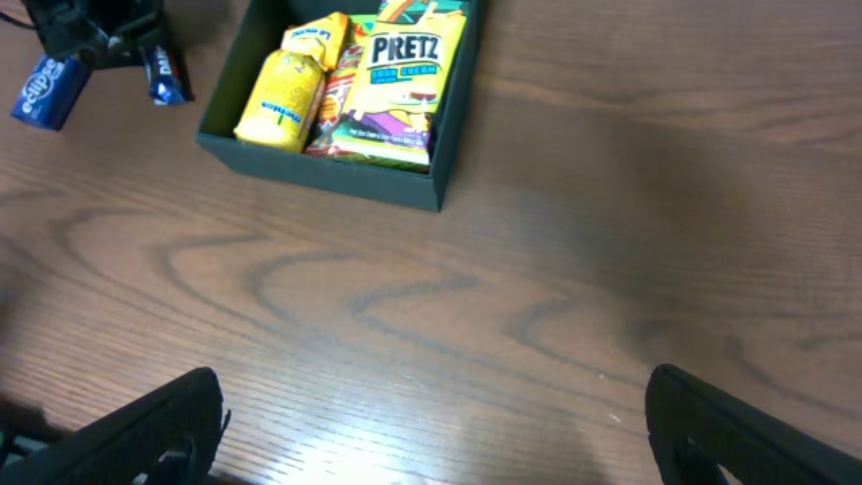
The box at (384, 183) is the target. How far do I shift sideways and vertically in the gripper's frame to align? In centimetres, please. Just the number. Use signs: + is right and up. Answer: [-3.6, -3.4]
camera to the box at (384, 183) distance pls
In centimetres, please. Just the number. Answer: 35.5
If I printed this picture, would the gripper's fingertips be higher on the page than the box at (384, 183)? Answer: no
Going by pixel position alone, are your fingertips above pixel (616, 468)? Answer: yes
